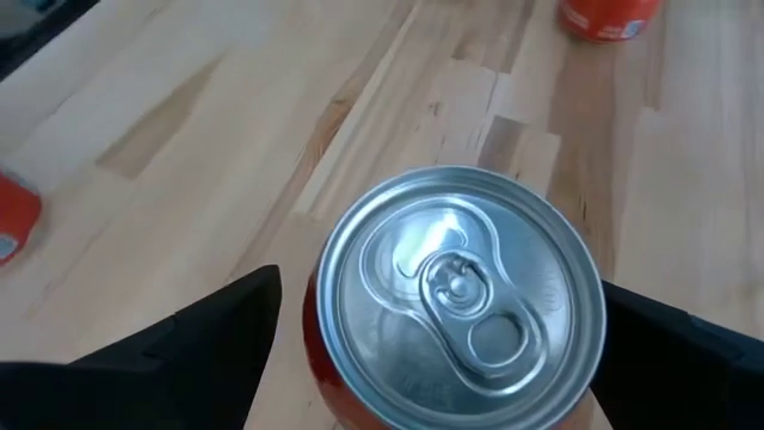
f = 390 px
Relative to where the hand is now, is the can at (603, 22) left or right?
right
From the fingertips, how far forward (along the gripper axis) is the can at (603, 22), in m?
roughly 0.200 meters
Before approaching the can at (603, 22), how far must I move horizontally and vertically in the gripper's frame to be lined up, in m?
0.138 meters right; 0.087 meters up
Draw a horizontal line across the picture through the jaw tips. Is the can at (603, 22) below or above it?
above
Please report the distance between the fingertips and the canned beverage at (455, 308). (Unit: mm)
roughly 29 millimeters
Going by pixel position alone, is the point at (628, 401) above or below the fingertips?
below
